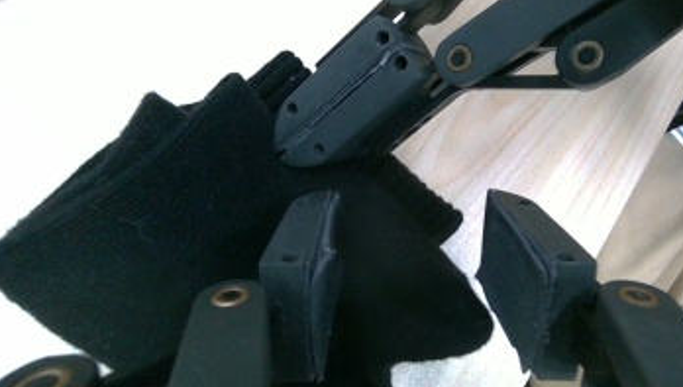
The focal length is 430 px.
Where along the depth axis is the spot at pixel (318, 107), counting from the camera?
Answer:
3.6 inches
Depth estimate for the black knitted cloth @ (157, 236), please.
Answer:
2.9 inches
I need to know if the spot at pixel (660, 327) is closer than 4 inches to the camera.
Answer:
yes
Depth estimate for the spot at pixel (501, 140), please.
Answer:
6.2 inches
